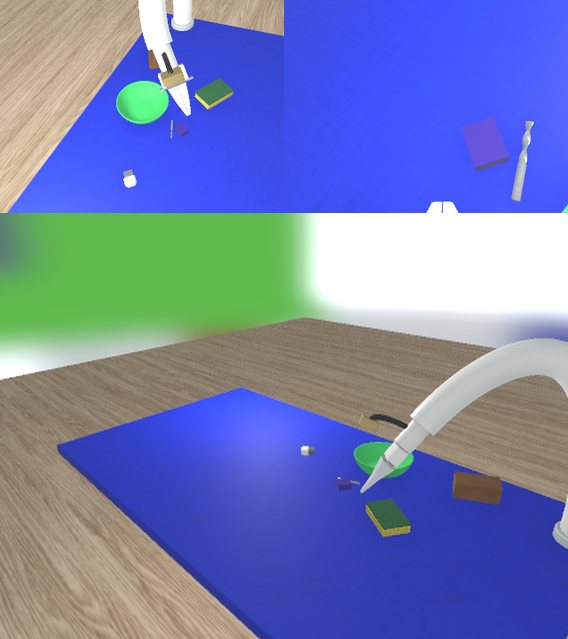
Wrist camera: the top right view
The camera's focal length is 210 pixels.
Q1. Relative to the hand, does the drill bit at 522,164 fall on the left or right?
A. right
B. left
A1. A.

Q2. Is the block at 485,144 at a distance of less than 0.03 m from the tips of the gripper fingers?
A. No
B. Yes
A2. A.

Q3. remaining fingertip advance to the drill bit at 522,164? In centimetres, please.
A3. 0.6 cm

